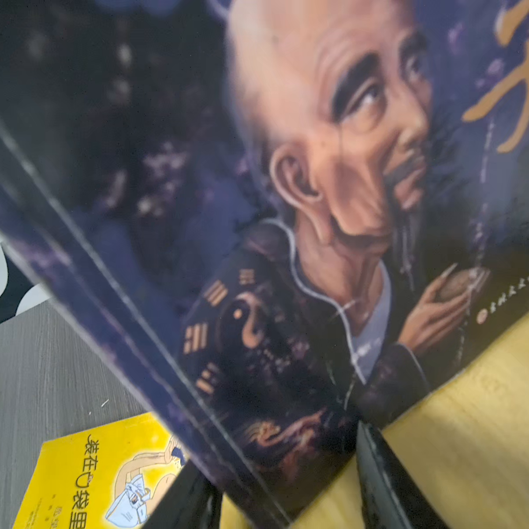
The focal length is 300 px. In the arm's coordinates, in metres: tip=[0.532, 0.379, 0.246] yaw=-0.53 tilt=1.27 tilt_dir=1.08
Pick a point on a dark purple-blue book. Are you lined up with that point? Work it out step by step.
Dark purple-blue book: at (303, 206)
Spot straight below the gripper: (291, 436)
Gap right in the image: about 0.012 m
Gap up in the image: about 0.017 m
Image right, in the arm's axes = (cos(yaw), sin(yaw)) = (cos(-0.53), sin(-0.53)) = (0.863, -0.506)
Image up, in the arm's axes = (-sin(yaw), cos(yaw)) = (0.506, 0.863)
Move = gap right * image right + gap up * image up = 0.012 * (0.863, -0.506) + 0.017 * (0.506, 0.863) = (0.019, 0.009) m
Goal = tip + move = (0.532, 0.379) + (0.019, 0.009) = (0.551, 0.388) m
Distance to move = sqrt(0.019^2 + 0.009^2) = 0.021 m
Lined up (within 0.02 m)? 0.021 >= 0.02, so no
